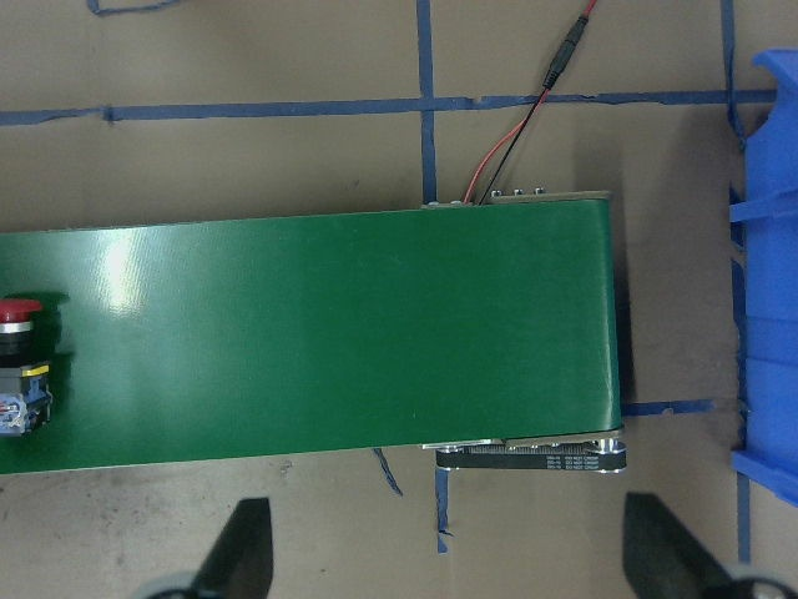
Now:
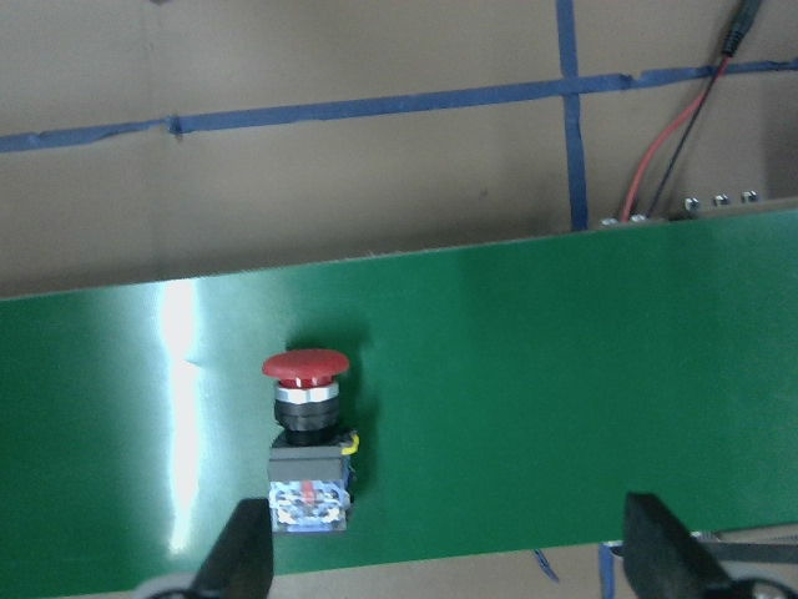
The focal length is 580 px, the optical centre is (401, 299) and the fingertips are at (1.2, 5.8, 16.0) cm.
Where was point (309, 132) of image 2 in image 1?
[217, 126]
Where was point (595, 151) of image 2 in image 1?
[444, 155]
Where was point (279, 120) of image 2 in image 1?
[194, 115]
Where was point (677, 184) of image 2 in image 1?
[507, 183]
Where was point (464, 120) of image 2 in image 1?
[343, 125]
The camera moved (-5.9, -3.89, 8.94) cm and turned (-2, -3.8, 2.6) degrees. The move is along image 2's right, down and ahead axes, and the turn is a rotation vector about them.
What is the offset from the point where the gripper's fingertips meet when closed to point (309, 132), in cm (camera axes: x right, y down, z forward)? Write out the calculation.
Same point in image 1: (217, 126)
Lens distortion: small
With the camera's turn undone = (217, 126) rotated by (2, 3.8, -2.6) degrees = (249, 115)
Disparity in x = 249 − 309 = -60 px
Pixels from centre = 249 − 401 = -152 px
Depth = (focal length × move right − pixels from centre × move ahead) / disparity = (580 × (-5.9) − (-152) × 8.94) / (-60) = (-3422 − (-1358.88)) / (-60) = -2063.12 / (-60) = 34.4 cm
Right of the camera = (x − centre x) × depth / focal length = (309 − 401) × 34.4 / 580 = -5.5 cm
Down from the camera = (y − centre y) × depth / focal length = (132 − 299) × 34.4 / 580 = -9.9 cm
Offset = (right, down, depth) − fingertips = (-5.5, -9.9, 34.4) − (1.2, 5.8, 16.0) = (-6.7, -15.7, 18.4) cm
Between the fingers? no
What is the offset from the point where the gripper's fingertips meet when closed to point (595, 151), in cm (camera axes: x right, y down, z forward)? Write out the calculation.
Same point in image 1: (444, 155)
Lens distortion: small
With the camera's turn undone = (444, 155) rotated by (2, 3.8, -2.6) degrees = (476, 130)
Disparity in x = 476 − 595 = -119 px
Pixels from centre = 476 − 401 = 75 px
Depth = (focal length × move right − pixels from centre × move ahead) / disparity = (580 × (-5.9) − 75 × 8.94) / (-119) = (-3422 − 670.5) / (-119) = -4092.5 / (-119) = 34.4 cm
Right of the camera = (x − centre x) × depth / focal length = (595 − 401) × 34.4 / 580 = 11.5 cm
Down from the camera = (y − centre y) × depth / focal length = (151 − 299) × 34.4 / 580 = -8.8 cm
Offset = (right, down, depth) − fingertips = (11.5, -8.8, 34.4) − (1.2, 5.8, 16.0) = (10.3, -14.6, 18.4) cm
Between the fingers? no
